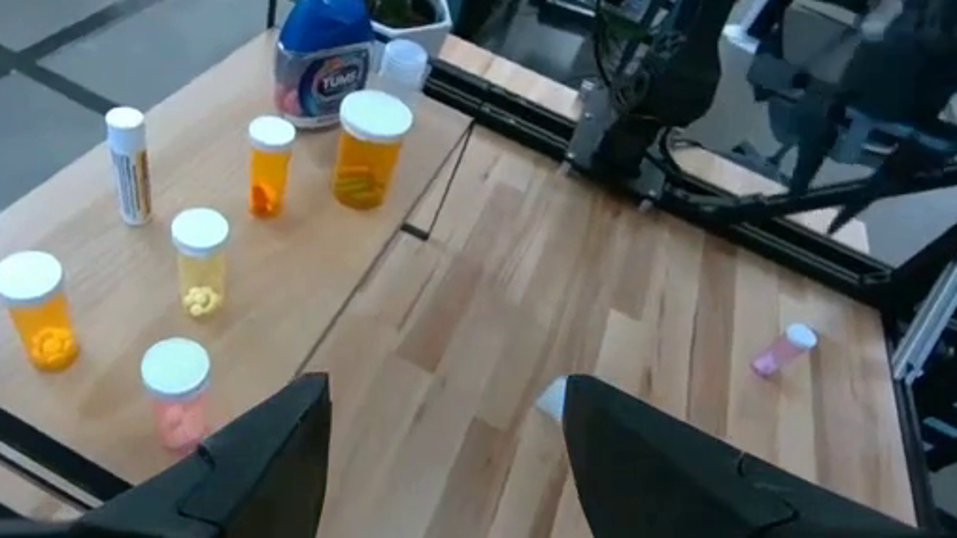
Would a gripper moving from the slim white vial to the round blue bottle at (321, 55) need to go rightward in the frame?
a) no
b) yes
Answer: b
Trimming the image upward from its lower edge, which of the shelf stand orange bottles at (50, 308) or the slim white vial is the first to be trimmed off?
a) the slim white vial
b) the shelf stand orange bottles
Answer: b
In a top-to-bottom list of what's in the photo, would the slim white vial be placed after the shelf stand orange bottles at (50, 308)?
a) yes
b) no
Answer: b
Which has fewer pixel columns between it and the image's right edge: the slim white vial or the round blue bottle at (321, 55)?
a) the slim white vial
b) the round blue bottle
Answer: b
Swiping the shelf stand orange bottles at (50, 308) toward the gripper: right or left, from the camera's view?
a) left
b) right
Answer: b
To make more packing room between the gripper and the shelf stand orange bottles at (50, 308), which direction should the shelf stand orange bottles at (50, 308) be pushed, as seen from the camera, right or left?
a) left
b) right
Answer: a
